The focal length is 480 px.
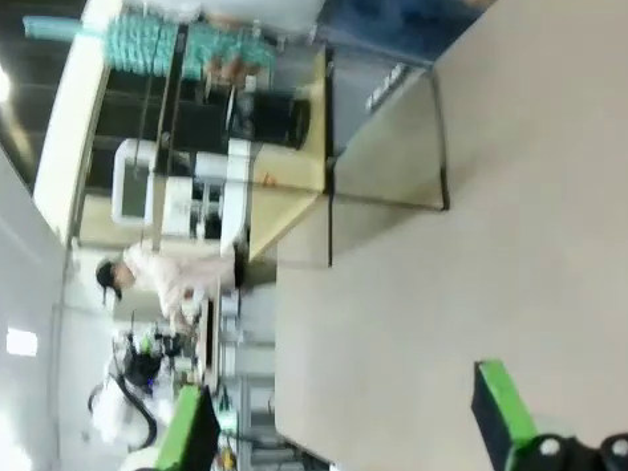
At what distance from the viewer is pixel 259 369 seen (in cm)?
320.8

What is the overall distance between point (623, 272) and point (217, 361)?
227.3 centimetres

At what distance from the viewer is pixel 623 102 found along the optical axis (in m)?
0.32

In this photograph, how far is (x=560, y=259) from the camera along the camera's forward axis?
0.39 metres

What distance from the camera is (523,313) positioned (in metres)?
0.42

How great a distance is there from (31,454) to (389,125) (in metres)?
5.09

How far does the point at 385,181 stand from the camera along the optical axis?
2.399 ft

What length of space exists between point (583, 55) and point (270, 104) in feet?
1.18

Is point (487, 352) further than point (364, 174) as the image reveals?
No

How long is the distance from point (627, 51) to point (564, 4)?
10.1cm

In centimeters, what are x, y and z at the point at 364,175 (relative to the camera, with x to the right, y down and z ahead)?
(8.6, -10.2, 81.3)

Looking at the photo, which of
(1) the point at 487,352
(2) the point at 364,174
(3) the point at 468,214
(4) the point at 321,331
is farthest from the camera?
(4) the point at 321,331

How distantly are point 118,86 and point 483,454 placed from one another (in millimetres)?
6738

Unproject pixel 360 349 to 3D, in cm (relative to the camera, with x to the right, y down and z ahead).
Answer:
(7.5, 18.7, 76.7)

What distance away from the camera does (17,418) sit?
373.4cm

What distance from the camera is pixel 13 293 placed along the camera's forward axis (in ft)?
12.33

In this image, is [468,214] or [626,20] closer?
[626,20]

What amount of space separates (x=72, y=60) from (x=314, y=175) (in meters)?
6.19

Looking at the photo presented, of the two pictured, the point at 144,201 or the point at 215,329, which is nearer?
the point at 144,201

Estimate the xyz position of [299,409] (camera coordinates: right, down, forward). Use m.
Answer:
(-0.035, 0.394, 1.037)

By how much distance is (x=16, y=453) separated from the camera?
358.6 cm

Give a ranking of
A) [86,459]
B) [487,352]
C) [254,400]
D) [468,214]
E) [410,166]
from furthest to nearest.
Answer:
[86,459] > [254,400] > [410,166] > [468,214] > [487,352]

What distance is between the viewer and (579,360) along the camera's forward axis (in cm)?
35.0
